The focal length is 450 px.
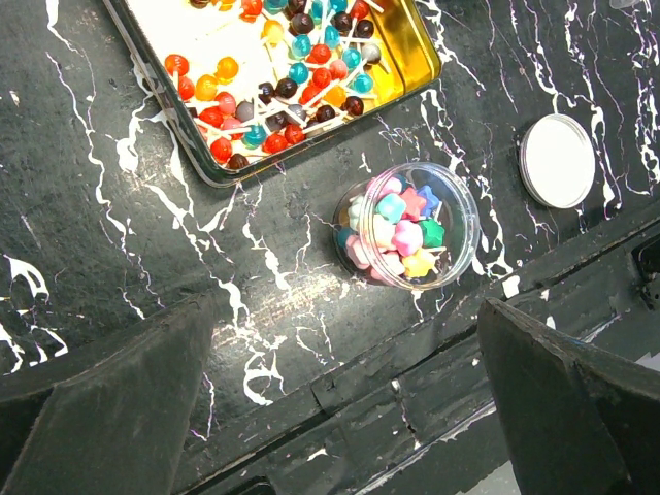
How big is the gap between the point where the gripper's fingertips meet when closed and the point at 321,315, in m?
0.174

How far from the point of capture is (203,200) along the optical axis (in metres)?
0.293

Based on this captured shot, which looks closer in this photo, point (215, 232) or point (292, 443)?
point (215, 232)

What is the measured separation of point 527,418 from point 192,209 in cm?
23.8

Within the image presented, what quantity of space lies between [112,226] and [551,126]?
37.0 centimetres

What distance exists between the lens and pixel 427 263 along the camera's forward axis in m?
0.309

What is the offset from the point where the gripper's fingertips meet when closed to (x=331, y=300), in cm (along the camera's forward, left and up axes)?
(17.5, 0.3, -1.9)

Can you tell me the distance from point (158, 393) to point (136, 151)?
0.209 meters

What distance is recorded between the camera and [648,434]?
63 millimetres

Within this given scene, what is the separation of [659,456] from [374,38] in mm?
323

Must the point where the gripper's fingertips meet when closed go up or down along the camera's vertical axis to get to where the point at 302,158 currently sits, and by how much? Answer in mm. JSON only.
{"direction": "up", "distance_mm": 82}

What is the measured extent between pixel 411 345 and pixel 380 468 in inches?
3.80

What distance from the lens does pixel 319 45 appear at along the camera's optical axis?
307mm

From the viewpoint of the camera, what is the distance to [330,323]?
0.323 metres

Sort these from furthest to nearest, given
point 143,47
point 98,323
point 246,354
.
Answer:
point 246,354 > point 98,323 > point 143,47

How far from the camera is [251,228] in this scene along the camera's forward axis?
0.996 feet

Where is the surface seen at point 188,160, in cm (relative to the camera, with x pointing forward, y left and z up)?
(29.0, 9.0, 5.6)

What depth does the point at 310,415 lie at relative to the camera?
1.078 feet

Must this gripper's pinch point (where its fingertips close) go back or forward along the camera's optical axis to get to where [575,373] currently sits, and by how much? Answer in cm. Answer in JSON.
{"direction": "back", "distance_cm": 6.5}

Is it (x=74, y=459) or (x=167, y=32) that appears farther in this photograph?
(x=167, y=32)

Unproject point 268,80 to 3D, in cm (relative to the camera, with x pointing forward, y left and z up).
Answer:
(29.8, 4.0, 11.0)

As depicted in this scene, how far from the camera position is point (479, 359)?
0.374 metres

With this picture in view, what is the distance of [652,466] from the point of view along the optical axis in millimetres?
62

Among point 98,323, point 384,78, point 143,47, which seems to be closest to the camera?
point 143,47

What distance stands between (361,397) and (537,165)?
254 mm

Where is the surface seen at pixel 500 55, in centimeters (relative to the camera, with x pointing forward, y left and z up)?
(38.2, -15.0, 16.8)

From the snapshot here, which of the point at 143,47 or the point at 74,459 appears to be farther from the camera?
the point at 143,47
